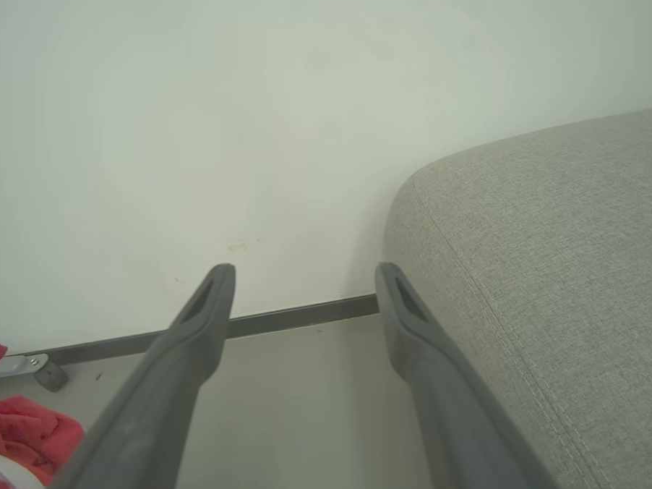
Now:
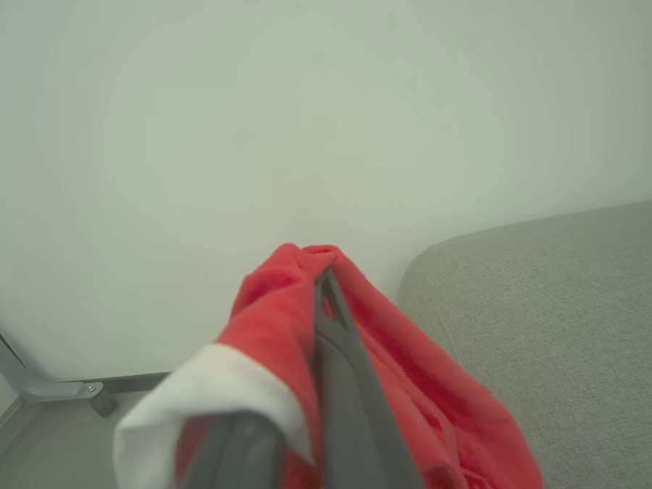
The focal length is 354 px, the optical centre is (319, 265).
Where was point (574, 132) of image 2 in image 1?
[589, 21]
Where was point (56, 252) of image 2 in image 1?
out of view
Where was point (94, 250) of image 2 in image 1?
[8, 195]
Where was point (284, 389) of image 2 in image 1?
moved
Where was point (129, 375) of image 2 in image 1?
[79, 344]
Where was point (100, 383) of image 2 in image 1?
[45, 355]
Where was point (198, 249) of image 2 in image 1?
[139, 186]
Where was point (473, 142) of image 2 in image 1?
[473, 34]
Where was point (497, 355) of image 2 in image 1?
[537, 277]
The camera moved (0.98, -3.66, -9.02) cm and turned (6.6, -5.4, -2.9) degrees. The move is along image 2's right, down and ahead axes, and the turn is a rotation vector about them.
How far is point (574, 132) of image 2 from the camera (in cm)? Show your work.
In image 1: (589, 21)
Lens distortion: too large to triangulate
Depth ≈ 48.2 cm
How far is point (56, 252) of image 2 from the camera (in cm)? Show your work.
In image 1: out of view, so can't triangulate
Depth ≈ 67.6 cm
